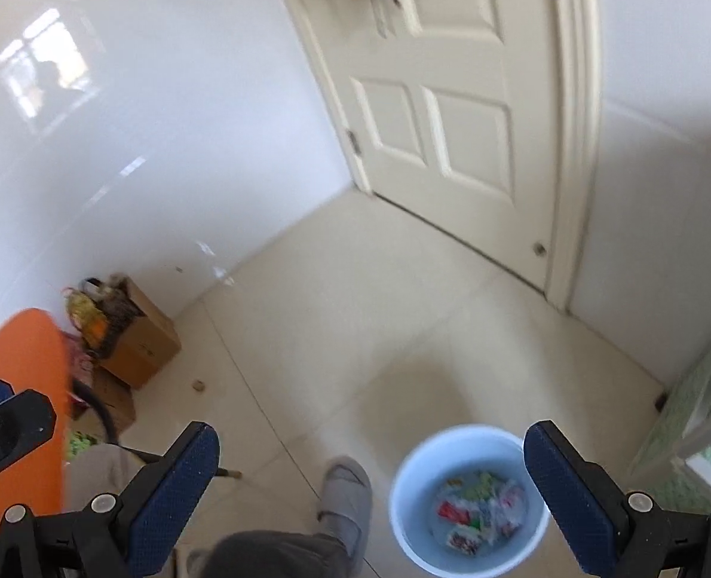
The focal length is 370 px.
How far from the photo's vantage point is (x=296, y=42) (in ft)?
3.640

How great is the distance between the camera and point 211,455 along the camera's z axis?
97 mm

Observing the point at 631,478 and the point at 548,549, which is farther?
the point at 548,549

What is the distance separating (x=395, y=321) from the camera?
1072 mm

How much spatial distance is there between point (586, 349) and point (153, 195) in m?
1.432

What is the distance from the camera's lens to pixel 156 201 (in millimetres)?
1143

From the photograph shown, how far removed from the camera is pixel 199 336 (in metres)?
1.264

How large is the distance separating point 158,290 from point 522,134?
132.4cm

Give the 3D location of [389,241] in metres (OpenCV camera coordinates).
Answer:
(0.120, -0.169, 1.295)

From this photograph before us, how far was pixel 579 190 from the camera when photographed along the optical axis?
2.065 feet

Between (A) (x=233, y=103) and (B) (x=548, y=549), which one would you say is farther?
(A) (x=233, y=103)

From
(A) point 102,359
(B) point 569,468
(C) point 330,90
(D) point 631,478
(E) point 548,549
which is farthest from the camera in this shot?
(C) point 330,90

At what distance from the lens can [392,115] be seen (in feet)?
3.403

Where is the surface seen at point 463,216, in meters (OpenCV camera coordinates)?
(0.331, -0.228, 1.098)

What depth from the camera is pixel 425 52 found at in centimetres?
73.9

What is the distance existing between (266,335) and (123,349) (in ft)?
1.694

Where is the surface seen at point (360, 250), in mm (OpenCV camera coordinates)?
(18, -136, 1307)

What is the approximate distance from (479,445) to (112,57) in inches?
55.92

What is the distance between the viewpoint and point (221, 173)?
1.240 meters

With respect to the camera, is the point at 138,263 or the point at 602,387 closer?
the point at 602,387

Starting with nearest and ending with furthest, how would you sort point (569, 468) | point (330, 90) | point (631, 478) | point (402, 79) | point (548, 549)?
point (569, 468), point (631, 478), point (548, 549), point (402, 79), point (330, 90)

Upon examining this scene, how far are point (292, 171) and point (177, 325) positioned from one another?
75.8 centimetres

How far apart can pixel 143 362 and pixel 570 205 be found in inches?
54.12
